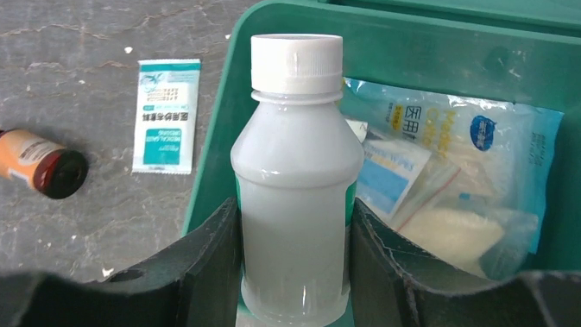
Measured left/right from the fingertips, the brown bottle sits 0.225 m left.
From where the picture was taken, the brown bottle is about 0.303 m away.
